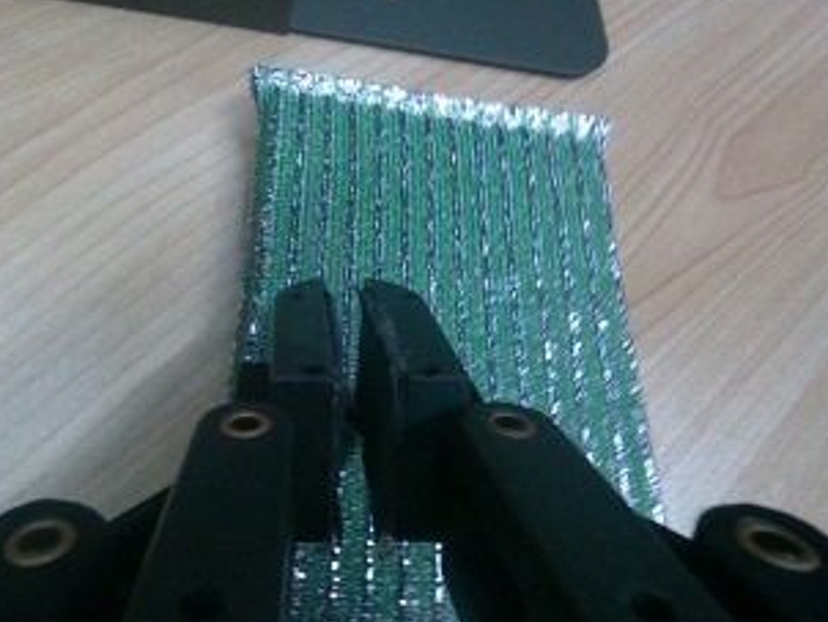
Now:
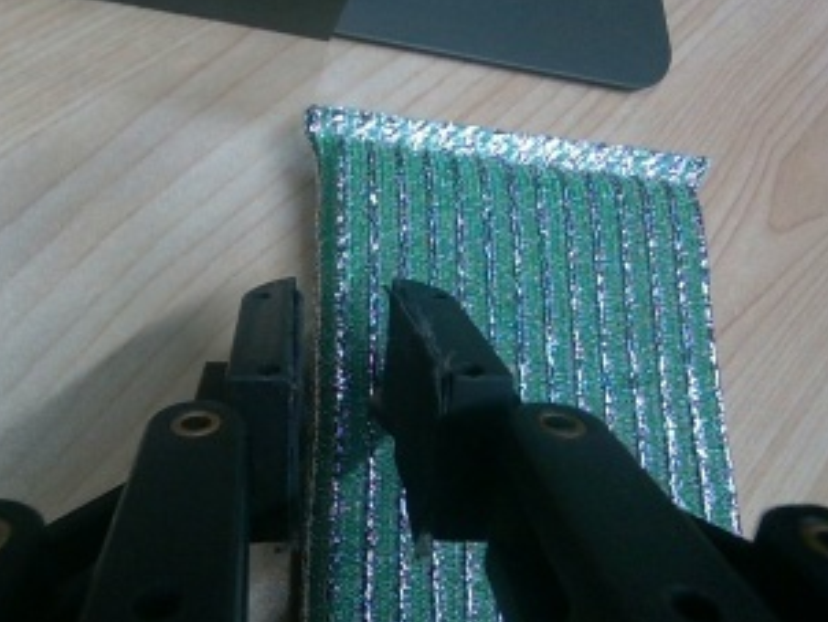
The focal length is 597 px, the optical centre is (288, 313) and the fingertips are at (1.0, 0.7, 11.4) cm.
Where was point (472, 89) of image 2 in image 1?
[416, 73]
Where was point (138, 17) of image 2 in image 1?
[126, 17]
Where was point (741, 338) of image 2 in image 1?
[689, 288]
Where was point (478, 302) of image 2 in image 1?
[392, 245]
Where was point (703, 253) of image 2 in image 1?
[607, 204]
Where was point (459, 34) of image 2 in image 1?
[401, 27]
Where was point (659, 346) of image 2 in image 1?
[569, 298]
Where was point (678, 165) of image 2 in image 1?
[584, 124]
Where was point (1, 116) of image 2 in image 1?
[6, 82]
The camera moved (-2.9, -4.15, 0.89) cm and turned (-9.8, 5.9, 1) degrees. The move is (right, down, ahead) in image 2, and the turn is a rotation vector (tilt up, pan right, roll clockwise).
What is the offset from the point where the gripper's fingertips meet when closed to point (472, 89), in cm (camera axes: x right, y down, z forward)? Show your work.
Same point in image 1: (416, 73)
Lens distortion: small
Without the rotation = (416, 73) rotated by (9.8, -5.9, -1) degrees = (356, -52)
Parallax in y = -52 - 89 = -141 px
Pixels from centre = -52 - 313 = -365 px
Depth = (focal length * move down - pixels from centre * move ahead) / parallax = (597 * (-4.15) - (-365) * 0.89) / (-141) = (-2477.55 - (-324.85)) / (-141) = -2152.7 / (-141) = 15.3 cm
Right of the camera = (x - centre x) * depth / focal length = (472 - 288) * 15.3 / 597 = 4.7 cm
Down from the camera = (y - centre y) * depth / focal length = (89 - 313) * 15.3 / 597 = -5.7 cm
Offset = (right, down, depth) - fingertips = (4.7, -5.7, 15.3) - (1.0, 0.7, 11.4) = (3.7, -6.4, 3.9) cm
Between the fingers? no
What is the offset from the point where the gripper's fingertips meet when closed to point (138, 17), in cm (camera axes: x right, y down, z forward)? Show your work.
Same point in image 1: (126, 17)
Lens distortion: small
Without the rotation = (126, 17) rotated by (9.8, -5.9, -1) degrees = (28, -134)
Parallax in y = -134 - 17 = -151 px
Pixels from centre = -134 - 313 = -447 px
Depth = (focal length * move down - pixels from centre * move ahead) / parallax = (597 * (-4.15) - (-447) * 0.89) / (-151) = (-2477.55 - (-397.83)) / (-151) = -2079.72 / (-151) = 13.8 cm
Right of the camera = (x - centre x) * depth / focal length = (138 - 288) * 13.8 / 597 = -3.5 cm
Down from the camera = (y - centre y) * depth / focal length = (17 - 313) * 13.8 / 597 = -6.8 cm
Offset = (right, down, depth) - fingertips = (-3.5, -6.8, 13.8) - (1.0, 0.7, 11.4) = (-4.5, -7.5, 2.4) cm
Between the fingers? no
